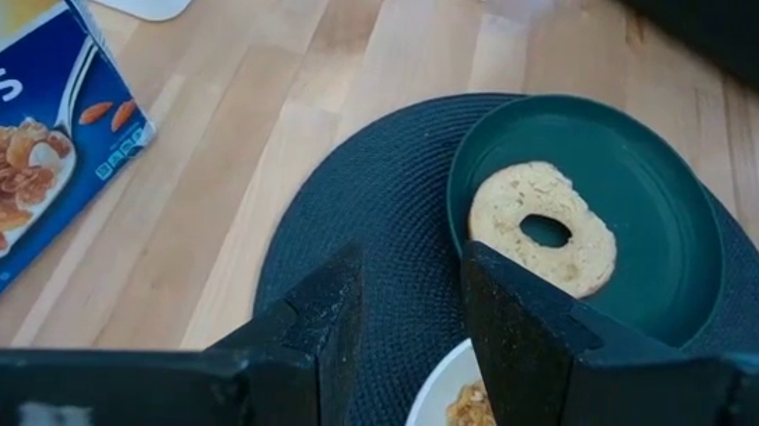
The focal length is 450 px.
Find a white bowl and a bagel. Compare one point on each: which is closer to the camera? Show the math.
White bowl: at (456, 372), depth: about 24.0 cm
Bagel: at (527, 189), depth: about 32.5 cm
Depths: 24.0 < 32.5
Closer to the camera: white bowl
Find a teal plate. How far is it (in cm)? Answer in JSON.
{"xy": [639, 187], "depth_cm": 34.6}
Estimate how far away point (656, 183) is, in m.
0.34
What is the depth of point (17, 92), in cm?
23.3
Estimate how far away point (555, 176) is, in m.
0.34
